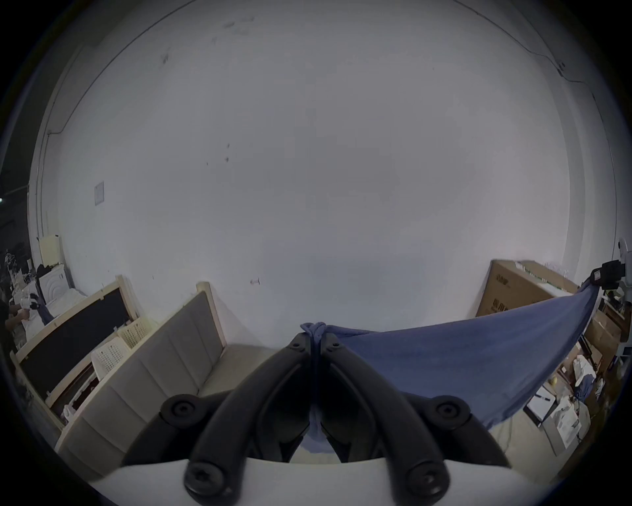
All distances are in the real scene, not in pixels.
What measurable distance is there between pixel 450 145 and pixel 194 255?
4.225 ft

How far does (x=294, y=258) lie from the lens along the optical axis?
774mm

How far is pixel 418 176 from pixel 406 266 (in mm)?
390

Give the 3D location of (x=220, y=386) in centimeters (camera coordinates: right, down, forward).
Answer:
(-43.1, 59.7, 63.0)

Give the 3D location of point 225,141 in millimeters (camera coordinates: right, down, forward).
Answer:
(-379, -472, 635)

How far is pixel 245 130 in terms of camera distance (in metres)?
0.62

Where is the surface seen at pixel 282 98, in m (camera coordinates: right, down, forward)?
(-0.135, -0.626, 0.574)

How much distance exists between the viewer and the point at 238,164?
666mm

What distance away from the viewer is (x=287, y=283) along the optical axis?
0.81 meters

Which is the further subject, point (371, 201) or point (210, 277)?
point (210, 277)

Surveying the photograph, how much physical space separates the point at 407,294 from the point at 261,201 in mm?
764

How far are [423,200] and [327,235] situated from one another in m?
0.43

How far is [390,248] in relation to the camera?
74.2 cm

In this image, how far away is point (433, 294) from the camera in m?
0.80

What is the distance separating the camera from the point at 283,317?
86.2cm

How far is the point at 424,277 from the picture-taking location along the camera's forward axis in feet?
2.53

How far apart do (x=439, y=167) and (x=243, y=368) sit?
1.27 m

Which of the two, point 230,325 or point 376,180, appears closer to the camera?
point 376,180

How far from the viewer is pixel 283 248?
0.76 m

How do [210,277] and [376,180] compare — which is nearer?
[376,180]

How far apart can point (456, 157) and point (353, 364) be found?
930 millimetres
